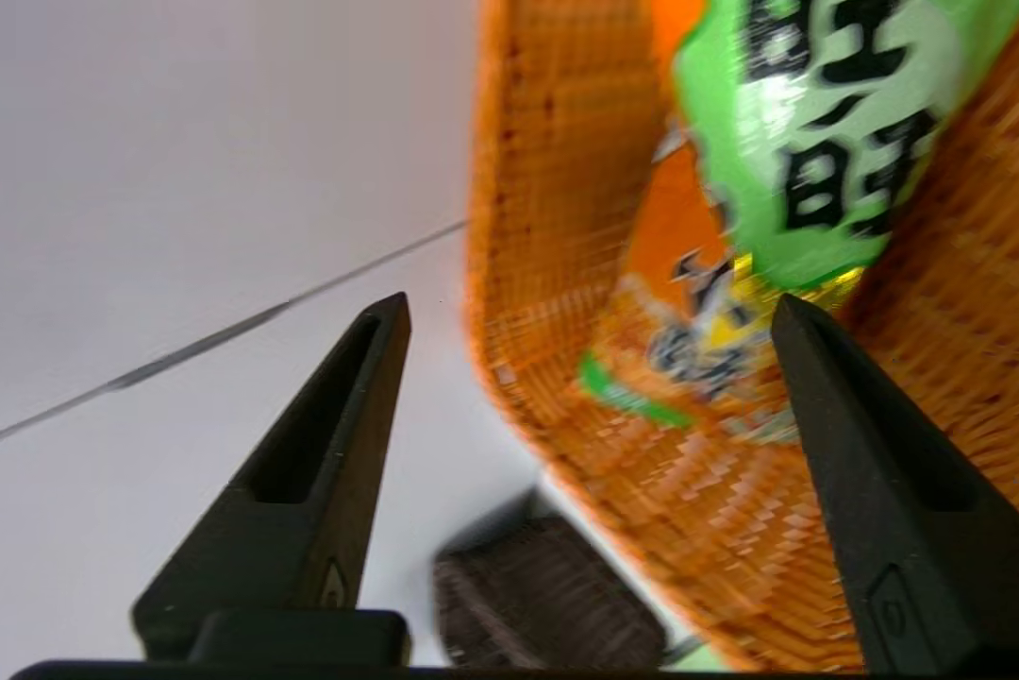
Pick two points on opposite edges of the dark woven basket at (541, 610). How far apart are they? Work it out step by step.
Real size ≈ 14.8 cm
Edges: (435, 593), (632, 593)
Size in pixels = 632 - 435 = 197 px
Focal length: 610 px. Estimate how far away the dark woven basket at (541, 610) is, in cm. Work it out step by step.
Distance from the camera = focal length · real size / size in pixels = 610 · 14.8 / 197 = 45.8 cm
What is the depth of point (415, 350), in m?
0.255
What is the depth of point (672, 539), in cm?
23.1
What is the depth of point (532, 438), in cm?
25.6
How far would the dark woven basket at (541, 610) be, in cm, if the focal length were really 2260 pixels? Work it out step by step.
Distance from the camera = focal length · real size / size in pixels = 2260 · 14.8 / 197 = 169.8 cm
